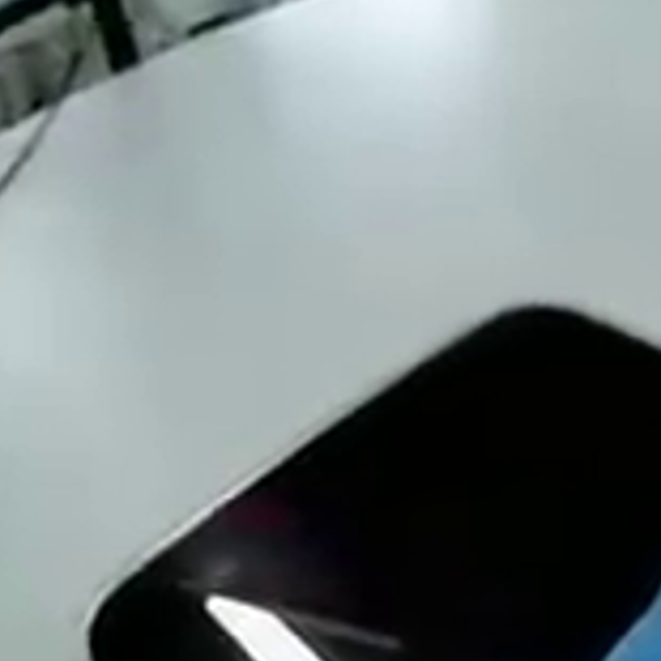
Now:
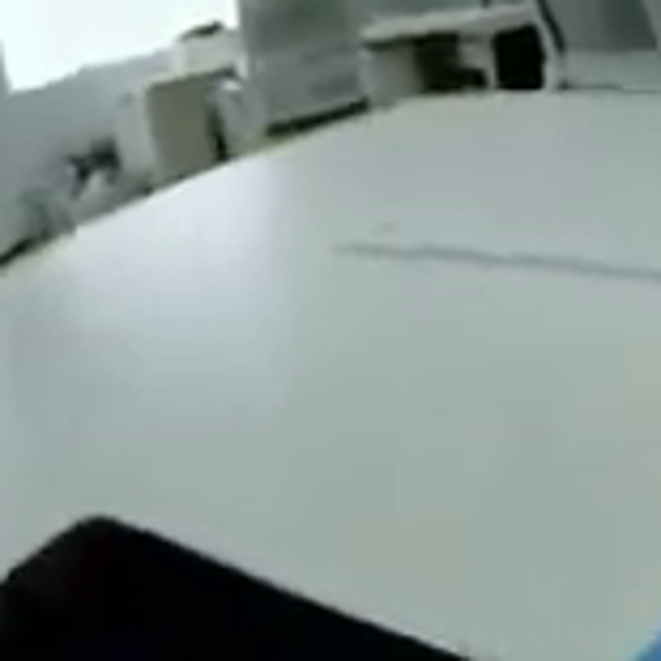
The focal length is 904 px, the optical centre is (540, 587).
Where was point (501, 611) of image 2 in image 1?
out of view
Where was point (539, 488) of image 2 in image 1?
out of view
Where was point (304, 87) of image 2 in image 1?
out of view
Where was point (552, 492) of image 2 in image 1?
out of view
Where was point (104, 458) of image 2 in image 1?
[506, 225]
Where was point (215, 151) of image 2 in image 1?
out of view
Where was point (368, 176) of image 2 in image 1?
out of view
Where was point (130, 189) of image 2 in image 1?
out of view
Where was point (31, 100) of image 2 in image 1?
out of view
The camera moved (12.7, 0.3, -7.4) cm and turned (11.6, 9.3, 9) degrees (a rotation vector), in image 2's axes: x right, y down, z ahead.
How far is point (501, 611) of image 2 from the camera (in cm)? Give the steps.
In image 1: out of view, so can't triangulate
Depth ≈ 26.9 cm
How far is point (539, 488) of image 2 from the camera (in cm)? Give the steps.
In image 1: out of view, so can't triangulate
Depth ≈ 31.8 cm
